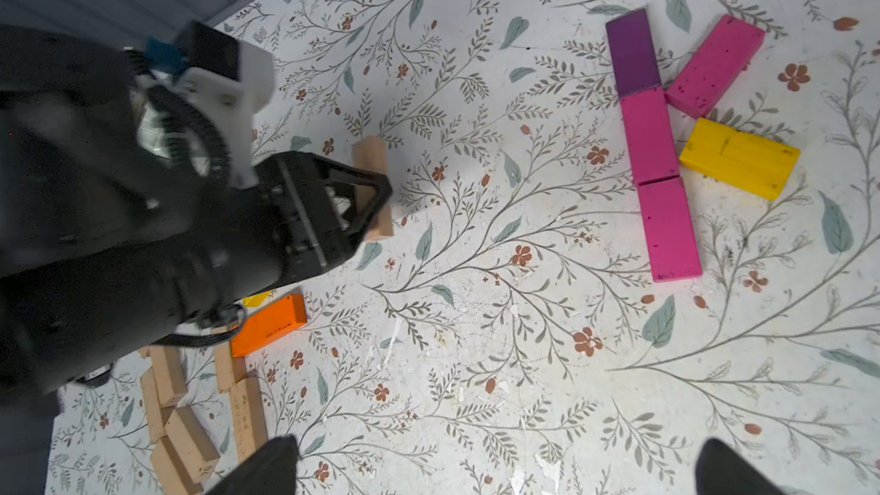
* **the pink blocks at (652, 134) forward separation from fingertips along the gripper's axis:** 21.2 centimetres
* **the pink blocks at (652, 134) offset above or below gripper aim (wrist camera):** 2.1 centimetres up
* **the pink blocks at (652, 134) lateral displacement from the gripper axis:** 10.2 centimetres right
